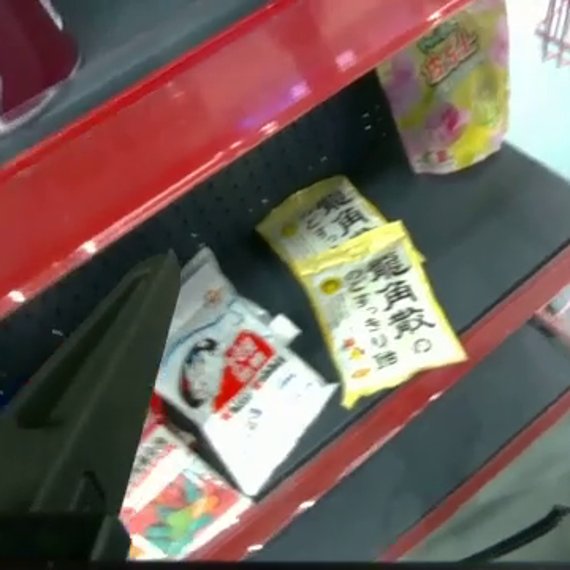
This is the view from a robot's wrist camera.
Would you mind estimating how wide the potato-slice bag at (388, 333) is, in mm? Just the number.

126

